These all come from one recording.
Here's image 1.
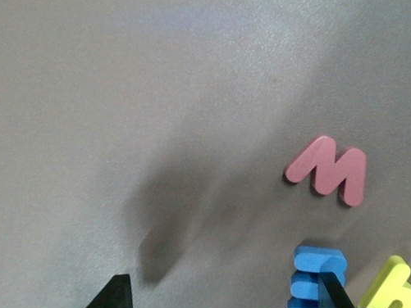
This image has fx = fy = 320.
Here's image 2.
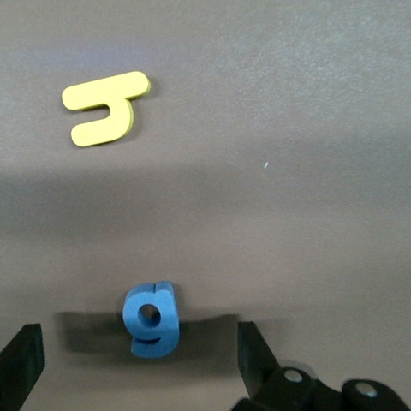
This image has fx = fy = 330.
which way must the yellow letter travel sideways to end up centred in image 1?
left

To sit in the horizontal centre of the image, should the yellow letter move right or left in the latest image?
right

